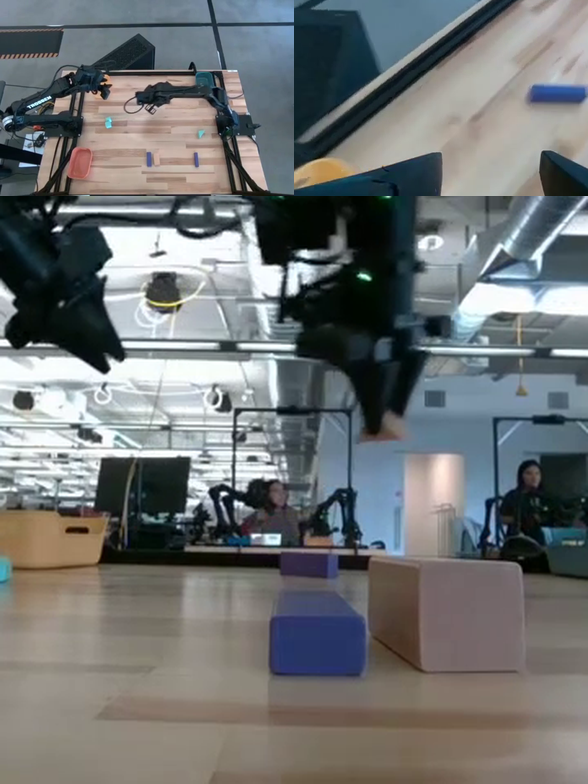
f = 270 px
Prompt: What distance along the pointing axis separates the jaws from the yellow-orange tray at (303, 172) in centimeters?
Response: approximately 13 centimeters

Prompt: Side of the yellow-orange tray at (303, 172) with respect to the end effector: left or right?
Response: left

